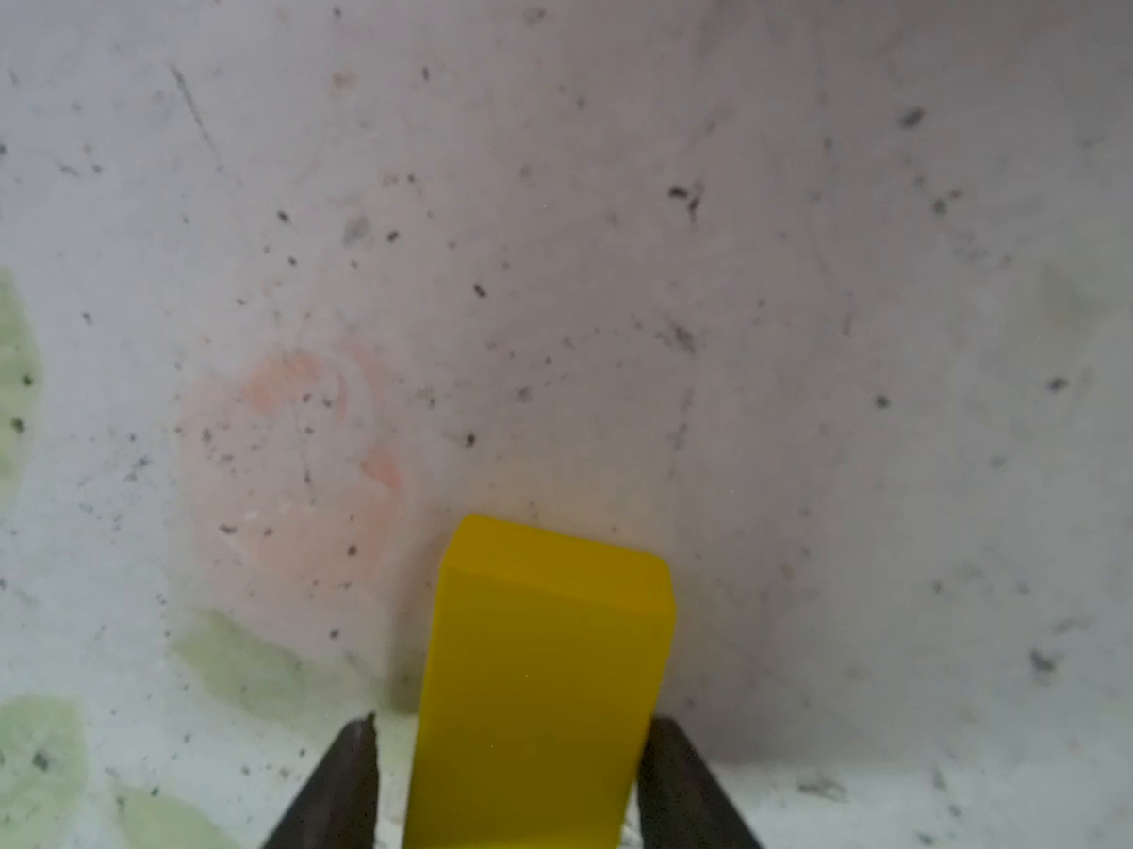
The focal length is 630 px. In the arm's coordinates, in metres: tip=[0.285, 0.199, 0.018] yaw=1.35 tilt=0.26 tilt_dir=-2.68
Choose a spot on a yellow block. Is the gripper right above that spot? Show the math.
Yellow block: at (554, 614)
Spot straight below the gripper: (501, 757)
Offset right in the image: about 0.007 m
Offset up in the image: about 0.027 m
Image right, in the arm's axes = (cos(yaw), sin(yaw)) = (cos(1.35), sin(1.35)) = (0.219, 0.976)
Image up, in the arm's axes = (-sin(yaw), cos(yaw)) = (-0.976, 0.219)
Move = offset right * image right + offset up * image up = 0.007 * (0.219, 0.976) + 0.027 * (-0.976, 0.219) = (-0.025, 0.013) m
Goal = tip + move = (0.285, 0.199) + (-0.025, 0.013) = (0.260, 0.212) m
Distance to move = sqrt((-0.025)^2 + 0.013^2) = 0.028 m
Lined up (within 0.02 m)? 0.028 >= 0.02, so no
